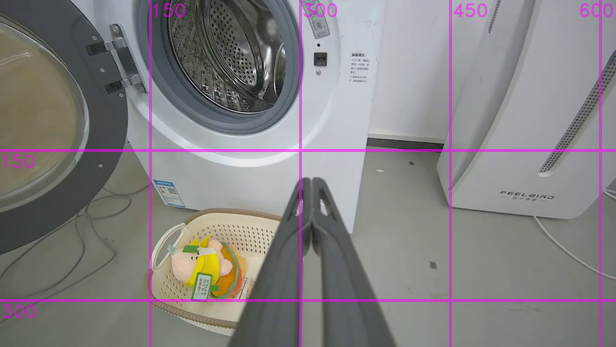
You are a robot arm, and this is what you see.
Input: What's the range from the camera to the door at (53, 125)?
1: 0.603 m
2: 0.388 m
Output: 2: 0.388 m
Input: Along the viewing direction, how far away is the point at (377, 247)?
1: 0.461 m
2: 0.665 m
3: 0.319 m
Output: 2: 0.665 m
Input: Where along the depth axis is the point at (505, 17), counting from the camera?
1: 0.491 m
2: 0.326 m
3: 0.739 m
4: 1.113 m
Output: 1: 0.491 m
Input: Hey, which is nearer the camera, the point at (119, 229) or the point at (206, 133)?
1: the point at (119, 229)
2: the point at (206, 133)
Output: 2: the point at (206, 133)
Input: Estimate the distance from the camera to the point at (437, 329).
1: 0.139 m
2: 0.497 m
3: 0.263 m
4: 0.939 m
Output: 2: 0.497 m
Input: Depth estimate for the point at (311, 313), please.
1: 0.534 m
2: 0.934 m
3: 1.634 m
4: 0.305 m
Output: 1: 0.534 m
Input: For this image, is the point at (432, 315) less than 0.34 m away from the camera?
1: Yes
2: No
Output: 2: No
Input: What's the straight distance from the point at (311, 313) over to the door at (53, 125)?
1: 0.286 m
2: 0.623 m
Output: 2: 0.623 m
